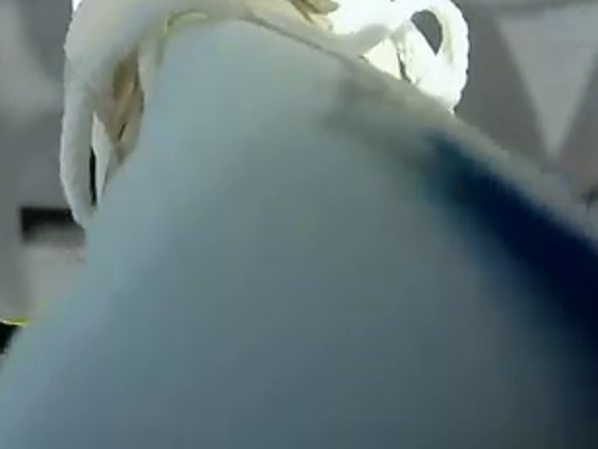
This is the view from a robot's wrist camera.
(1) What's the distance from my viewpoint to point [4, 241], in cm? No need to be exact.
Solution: About 14cm.
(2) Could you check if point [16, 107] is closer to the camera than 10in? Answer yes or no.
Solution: Yes.
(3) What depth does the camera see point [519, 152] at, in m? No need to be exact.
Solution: About 0.19m.
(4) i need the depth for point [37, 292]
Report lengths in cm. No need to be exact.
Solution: About 15cm.
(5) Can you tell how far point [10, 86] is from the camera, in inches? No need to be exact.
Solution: About 5in.
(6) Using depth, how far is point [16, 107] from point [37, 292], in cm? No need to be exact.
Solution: About 8cm.
